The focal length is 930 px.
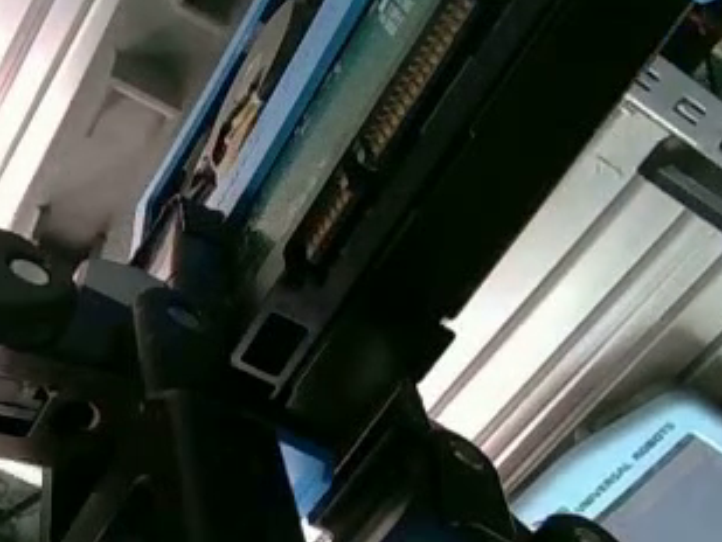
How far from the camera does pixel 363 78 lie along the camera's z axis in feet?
0.432

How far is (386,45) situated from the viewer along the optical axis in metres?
0.128

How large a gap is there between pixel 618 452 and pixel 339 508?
490 mm

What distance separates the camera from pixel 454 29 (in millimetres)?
113

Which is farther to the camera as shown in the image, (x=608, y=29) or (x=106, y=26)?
(x=106, y=26)

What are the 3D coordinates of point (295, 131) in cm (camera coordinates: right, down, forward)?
(-1.1, -2.2, 15.4)

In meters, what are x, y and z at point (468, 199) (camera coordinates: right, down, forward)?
(0.013, -0.008, 0.116)

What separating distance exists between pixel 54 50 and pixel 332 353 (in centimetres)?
39.0

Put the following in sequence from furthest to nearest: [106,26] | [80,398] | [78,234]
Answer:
1. [78,234]
2. [106,26]
3. [80,398]

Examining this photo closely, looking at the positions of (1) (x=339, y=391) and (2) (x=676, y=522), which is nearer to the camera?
(1) (x=339, y=391)

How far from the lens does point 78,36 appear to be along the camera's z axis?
457 mm

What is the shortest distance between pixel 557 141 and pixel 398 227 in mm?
21

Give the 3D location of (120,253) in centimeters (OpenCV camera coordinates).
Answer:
(-13.1, -1.0, 49.8)

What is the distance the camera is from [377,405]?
125 mm

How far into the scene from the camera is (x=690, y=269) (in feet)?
1.891

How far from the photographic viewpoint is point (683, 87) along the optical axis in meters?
0.332

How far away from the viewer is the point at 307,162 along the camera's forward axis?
13.8 centimetres

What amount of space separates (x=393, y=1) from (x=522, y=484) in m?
0.540

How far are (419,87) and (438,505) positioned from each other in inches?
1.98

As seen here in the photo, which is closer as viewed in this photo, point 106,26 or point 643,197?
point 106,26

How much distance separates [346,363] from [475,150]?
0.101 feet

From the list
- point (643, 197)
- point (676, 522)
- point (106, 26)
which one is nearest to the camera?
point (106, 26)

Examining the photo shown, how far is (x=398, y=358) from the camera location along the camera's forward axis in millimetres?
123
